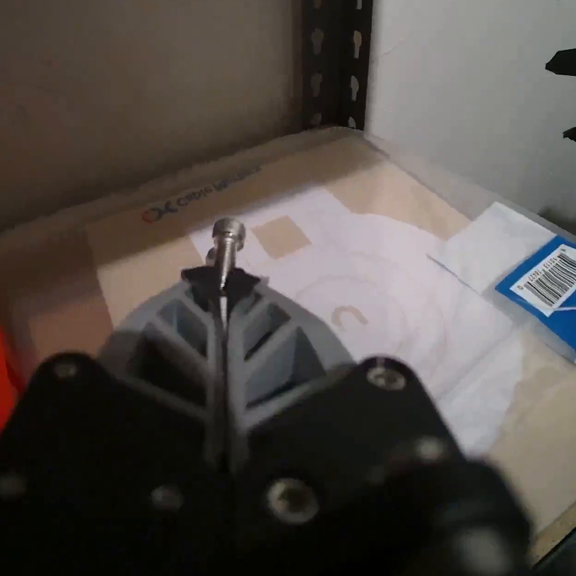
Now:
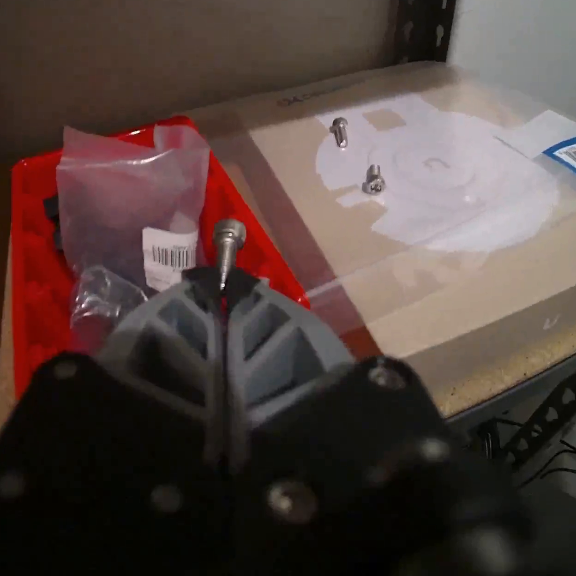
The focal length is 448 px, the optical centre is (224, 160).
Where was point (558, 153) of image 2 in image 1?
[517, 288]
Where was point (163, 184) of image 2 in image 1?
out of view
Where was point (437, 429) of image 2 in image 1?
on the gripper
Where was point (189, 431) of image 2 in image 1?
on the gripper
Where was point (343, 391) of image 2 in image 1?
on the gripper
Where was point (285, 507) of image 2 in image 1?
on the gripper
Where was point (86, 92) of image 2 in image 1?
out of view
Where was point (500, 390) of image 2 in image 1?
out of view
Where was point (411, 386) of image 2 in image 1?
on the gripper
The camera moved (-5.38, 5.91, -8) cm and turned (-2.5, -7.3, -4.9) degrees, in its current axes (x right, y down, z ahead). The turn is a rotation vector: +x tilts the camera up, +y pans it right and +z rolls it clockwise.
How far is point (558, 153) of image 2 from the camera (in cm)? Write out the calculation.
Match in image 1: (517, 288)
Lens distortion: too large to triangulate
Depth ≈ 24.1 cm
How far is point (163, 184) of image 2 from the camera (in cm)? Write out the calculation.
Match in image 1: out of view, so can't triangulate
Depth ≈ 18.4 cm
